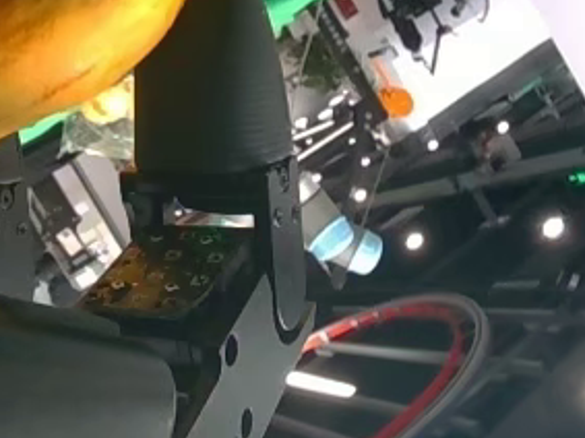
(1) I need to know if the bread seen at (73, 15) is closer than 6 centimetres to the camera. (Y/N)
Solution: N
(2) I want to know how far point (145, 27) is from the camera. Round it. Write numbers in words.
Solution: ten centimetres
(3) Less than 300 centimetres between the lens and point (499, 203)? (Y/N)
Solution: N
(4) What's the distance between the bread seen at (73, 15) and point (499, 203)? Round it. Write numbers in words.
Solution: six hundred forty centimetres
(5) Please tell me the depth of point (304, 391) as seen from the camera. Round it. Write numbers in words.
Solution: five hundred sixty-eight centimetres
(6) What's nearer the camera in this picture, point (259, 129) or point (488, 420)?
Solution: point (259, 129)
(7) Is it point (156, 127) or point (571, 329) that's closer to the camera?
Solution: point (156, 127)
